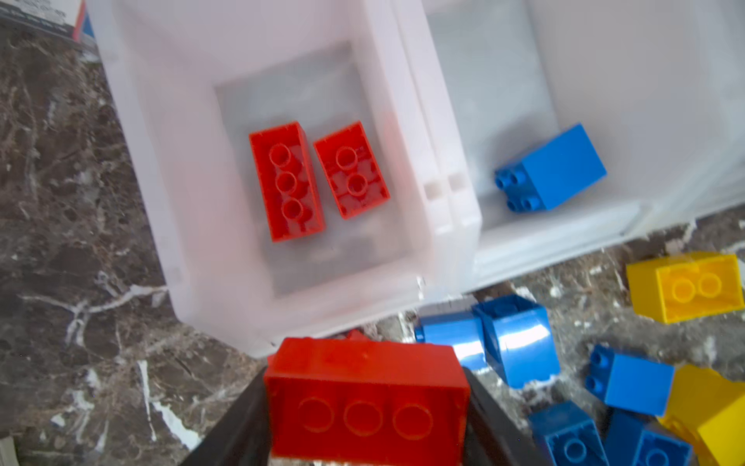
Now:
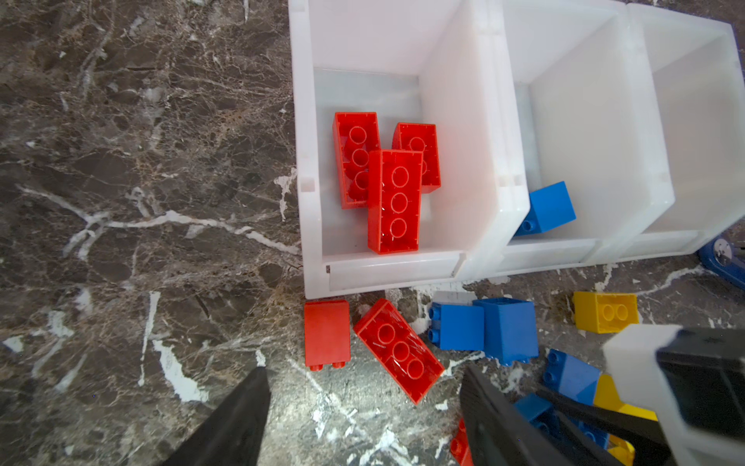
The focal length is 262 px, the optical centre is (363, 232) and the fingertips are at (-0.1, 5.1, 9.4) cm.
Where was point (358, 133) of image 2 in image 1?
[280, 152]
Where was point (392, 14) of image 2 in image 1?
out of view
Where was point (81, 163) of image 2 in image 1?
[54, 263]
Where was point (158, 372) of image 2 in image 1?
[164, 428]
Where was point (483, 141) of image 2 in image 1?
[399, 136]
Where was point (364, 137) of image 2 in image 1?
[288, 155]
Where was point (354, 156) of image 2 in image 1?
[278, 183]
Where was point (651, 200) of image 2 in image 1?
[730, 132]
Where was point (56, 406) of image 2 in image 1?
[100, 463]
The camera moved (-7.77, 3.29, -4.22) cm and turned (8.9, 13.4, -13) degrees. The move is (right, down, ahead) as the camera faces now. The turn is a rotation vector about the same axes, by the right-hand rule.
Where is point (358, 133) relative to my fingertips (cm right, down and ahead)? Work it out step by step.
In image 1: (280, 152)
Lens distortion: small
Corrected for the turn = (280, 152) rotated by (-8.9, -13.4, 13) degrees = (229, 165)
Shift in x = 229 - 358 = -129 px
Pixels from centre = 229 - 363 = -134 px
Depth = (focal length × move right - pixels from centre × move ahead) / shift = (262 × (-7.77) - (-134) × (-4.22)) / (-129) = (-2035.74 - 565.48) / (-129) = -2601.22 / (-129) = 20.2 cm
Right of the camera ≈ -0.3 cm
Down from the camera ≈ -7.1 cm
Offset = (right, down, depth) - fingertips = (-0.3, -7.1, 20.2) - (-0.1, 5.1, 9.4) = (-0.2, -12.2, 10.8) cm
Between the fingers? no
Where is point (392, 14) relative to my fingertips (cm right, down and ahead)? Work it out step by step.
In image 1: out of view, so can't triangulate
Estimated depth ≈ 17.3 cm
Right of the camera ≈ 2.0 cm
Down from the camera ≈ -13.5 cm
Offset = (right, down, depth) - fingertips = (2.0, -13.5, 17.3) - (-0.1, 5.1, 9.4) = (2.1, -18.6, 7.9) cm
Between the fingers? no
